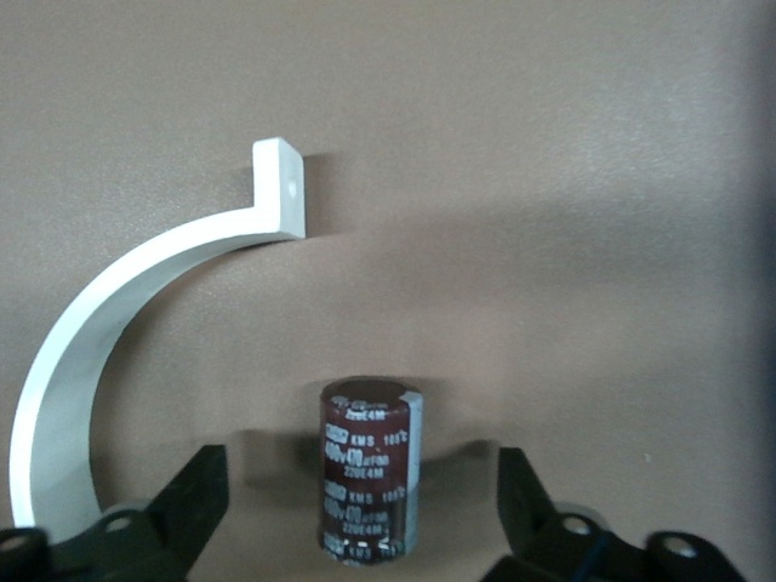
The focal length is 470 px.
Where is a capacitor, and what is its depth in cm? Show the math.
Position in the image: (370, 415)
Edge pixels: (322, 471), (419, 472)
Apparent size = sqrt((419 - 322)^2 + (472 - 471)^2) = 97 px
Real size: about 2.8 cm
Distance = focal length * real size / apparent size = 470 * 2.8 / 97 = 13.6 cm
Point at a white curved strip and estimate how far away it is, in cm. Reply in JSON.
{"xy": [52, 488], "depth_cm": 14.4}
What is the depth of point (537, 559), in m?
0.09
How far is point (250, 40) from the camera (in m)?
0.14
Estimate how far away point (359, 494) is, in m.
0.13
